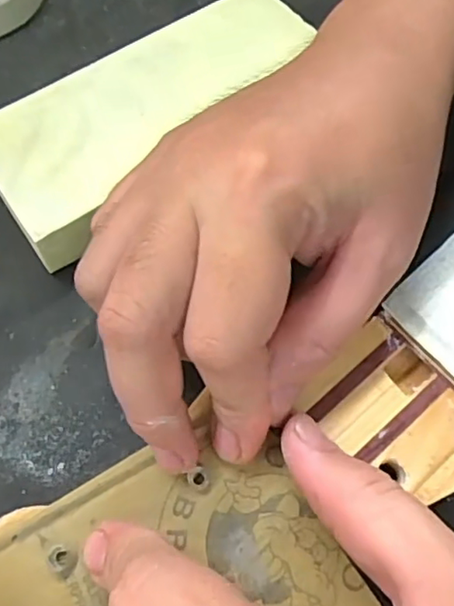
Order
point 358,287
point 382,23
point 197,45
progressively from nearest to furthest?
point 358,287 → point 382,23 → point 197,45

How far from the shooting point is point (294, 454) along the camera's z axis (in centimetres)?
18.7

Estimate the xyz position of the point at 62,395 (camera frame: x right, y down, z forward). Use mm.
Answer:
(-66, 37, 238)

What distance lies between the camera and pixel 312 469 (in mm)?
182

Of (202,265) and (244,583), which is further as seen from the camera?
(244,583)

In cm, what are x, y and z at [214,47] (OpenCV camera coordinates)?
(-0.6, -12.5, 27.7)

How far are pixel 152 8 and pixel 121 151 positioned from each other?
13.1 centimetres

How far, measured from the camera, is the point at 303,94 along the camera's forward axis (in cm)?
18.3

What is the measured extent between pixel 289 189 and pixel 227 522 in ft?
0.363

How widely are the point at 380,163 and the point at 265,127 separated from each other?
0.037 m

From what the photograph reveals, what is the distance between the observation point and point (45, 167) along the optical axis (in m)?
0.244

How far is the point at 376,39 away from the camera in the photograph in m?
0.206

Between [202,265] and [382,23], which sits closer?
[202,265]

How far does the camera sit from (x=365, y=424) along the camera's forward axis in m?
0.210

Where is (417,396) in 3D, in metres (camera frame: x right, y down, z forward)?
(0.067, 0.032, 0.212)

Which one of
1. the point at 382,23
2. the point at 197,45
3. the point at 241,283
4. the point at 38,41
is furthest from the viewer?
the point at 38,41

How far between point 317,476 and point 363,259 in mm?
66

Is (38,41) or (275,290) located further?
(38,41)

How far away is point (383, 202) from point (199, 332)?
0.224 ft

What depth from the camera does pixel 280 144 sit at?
0.164 m

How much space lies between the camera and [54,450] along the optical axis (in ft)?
0.754

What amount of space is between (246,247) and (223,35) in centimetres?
17.0

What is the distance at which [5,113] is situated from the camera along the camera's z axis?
0.253m
